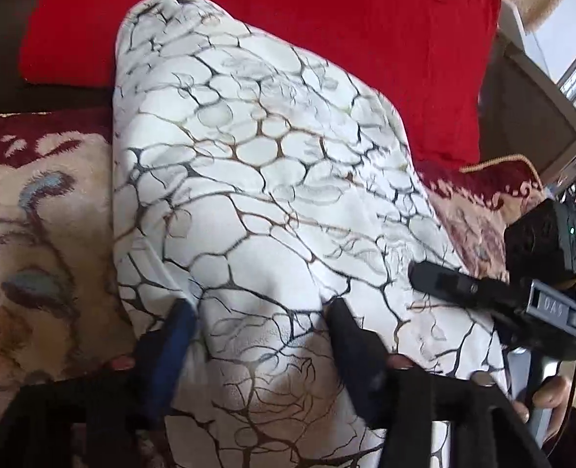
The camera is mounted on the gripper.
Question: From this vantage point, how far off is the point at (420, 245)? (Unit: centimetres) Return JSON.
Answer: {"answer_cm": 17.6}

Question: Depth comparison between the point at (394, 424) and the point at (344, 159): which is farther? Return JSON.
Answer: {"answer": "point at (344, 159)"}

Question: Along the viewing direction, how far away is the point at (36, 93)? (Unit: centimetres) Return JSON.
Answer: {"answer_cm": 18.7}

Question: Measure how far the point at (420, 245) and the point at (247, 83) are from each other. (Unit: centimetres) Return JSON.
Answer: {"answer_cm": 14.4}

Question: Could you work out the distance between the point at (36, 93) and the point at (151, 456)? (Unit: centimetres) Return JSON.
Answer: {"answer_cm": 31.0}

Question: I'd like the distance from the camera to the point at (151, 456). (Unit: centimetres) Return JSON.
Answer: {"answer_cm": 10.2}

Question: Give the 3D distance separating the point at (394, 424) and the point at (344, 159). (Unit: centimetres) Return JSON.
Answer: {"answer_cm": 14.4}

